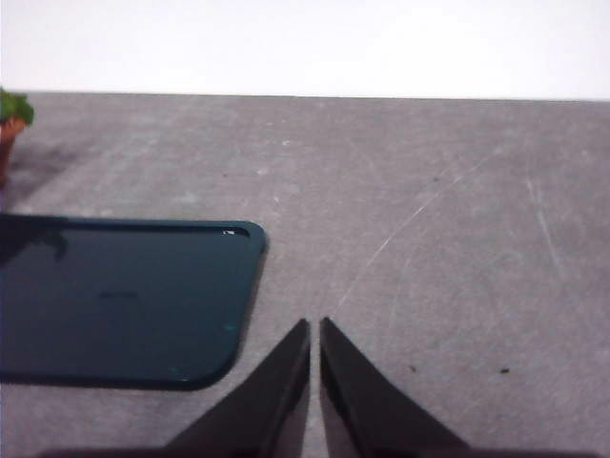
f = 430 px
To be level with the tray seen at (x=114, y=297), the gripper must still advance 158 millimeters.
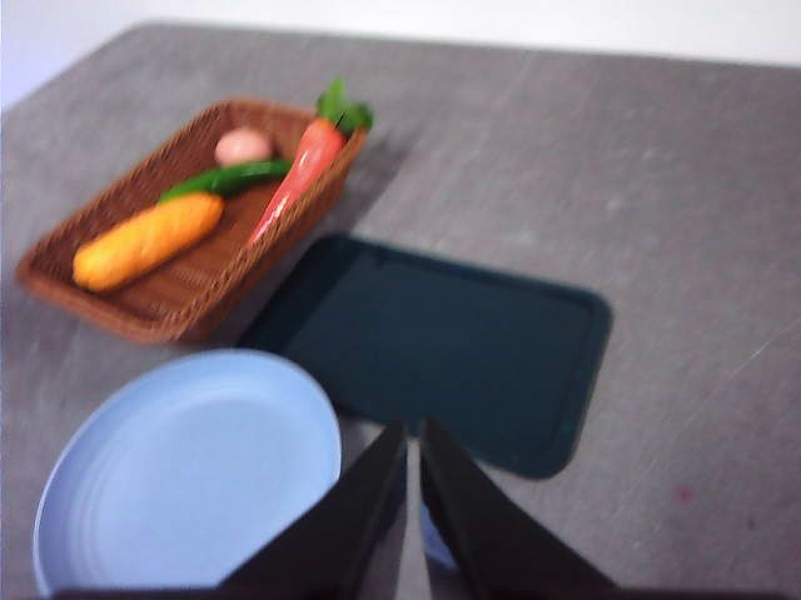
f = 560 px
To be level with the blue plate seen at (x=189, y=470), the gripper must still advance 219 millimeters.
